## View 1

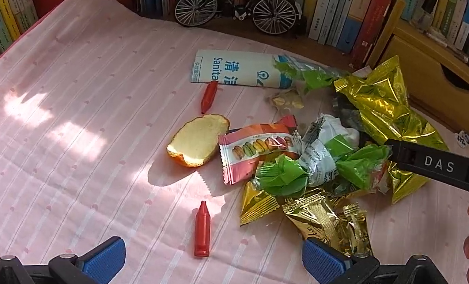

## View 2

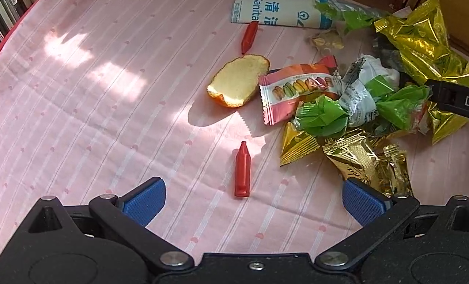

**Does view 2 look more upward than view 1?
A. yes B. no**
B. no

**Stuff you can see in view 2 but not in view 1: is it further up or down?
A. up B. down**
B. down

